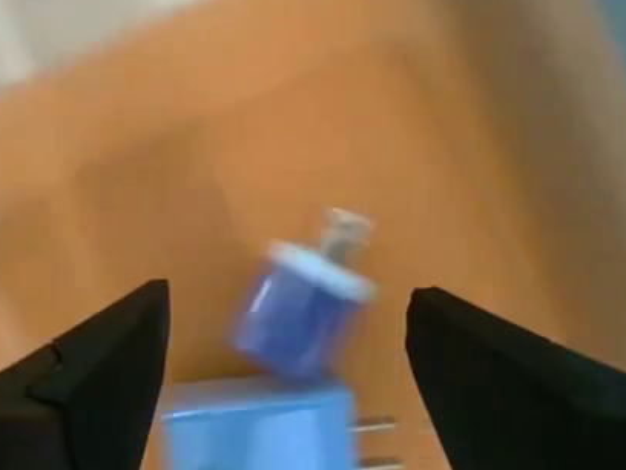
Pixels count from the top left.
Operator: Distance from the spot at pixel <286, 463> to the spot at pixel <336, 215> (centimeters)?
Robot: 8.1
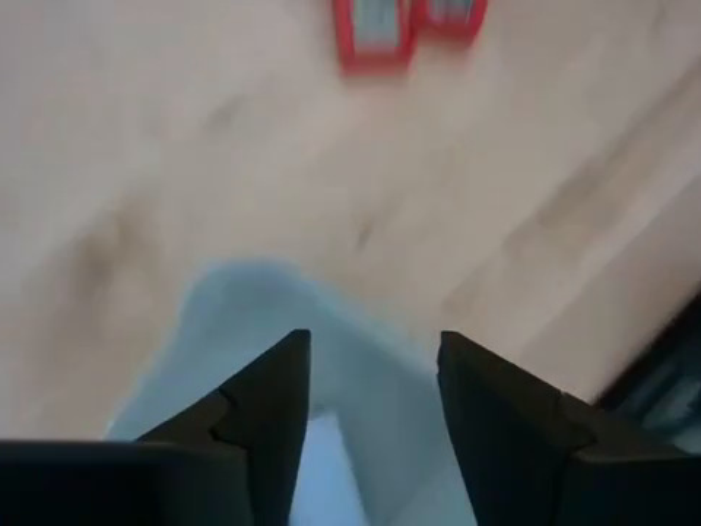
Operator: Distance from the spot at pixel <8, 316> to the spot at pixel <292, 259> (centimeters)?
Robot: 13.4
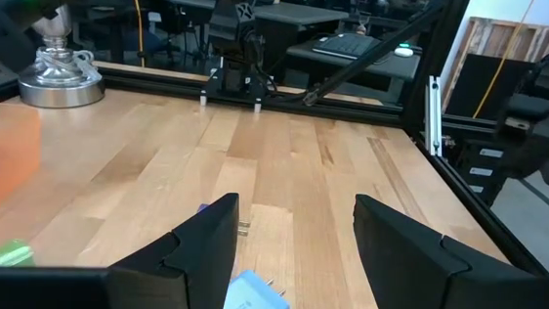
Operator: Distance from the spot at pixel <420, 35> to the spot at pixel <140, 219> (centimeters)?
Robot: 57.4
